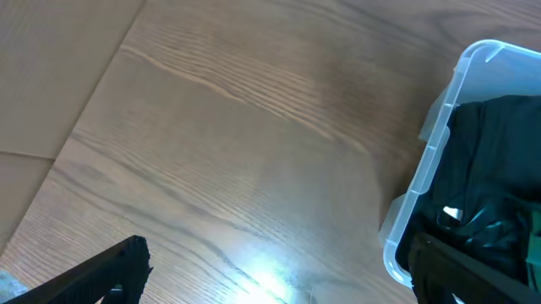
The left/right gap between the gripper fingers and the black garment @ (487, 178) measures 9.7 in right.
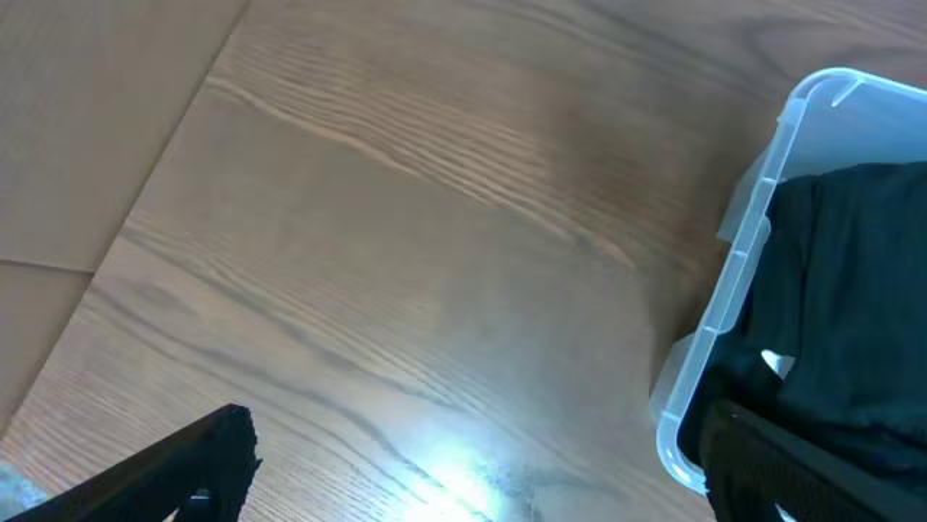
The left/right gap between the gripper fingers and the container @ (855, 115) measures 10.5 in right.
